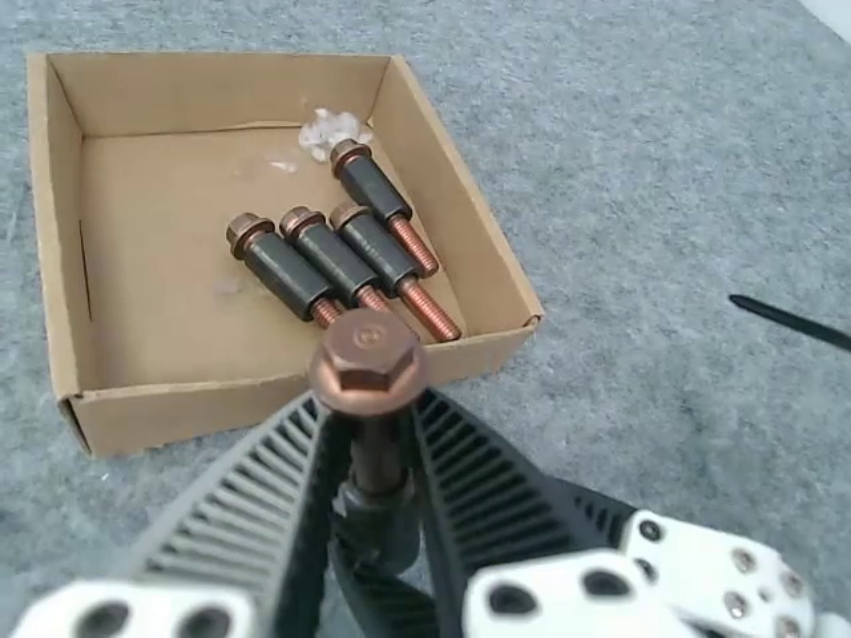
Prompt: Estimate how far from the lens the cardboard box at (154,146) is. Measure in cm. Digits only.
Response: 30.0

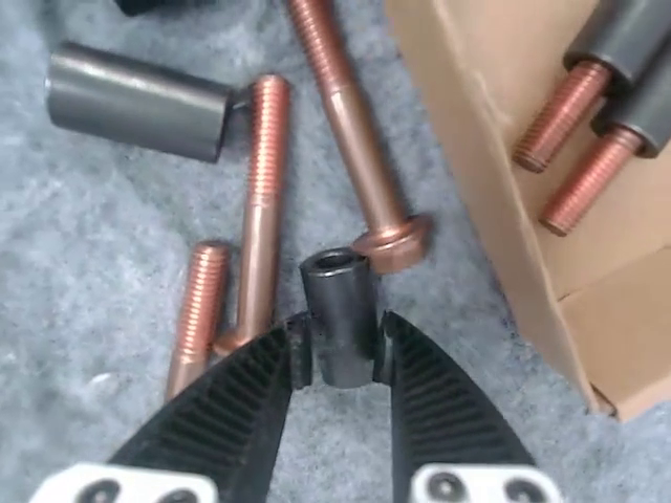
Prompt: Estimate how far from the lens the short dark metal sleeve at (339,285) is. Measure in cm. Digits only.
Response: 11.4

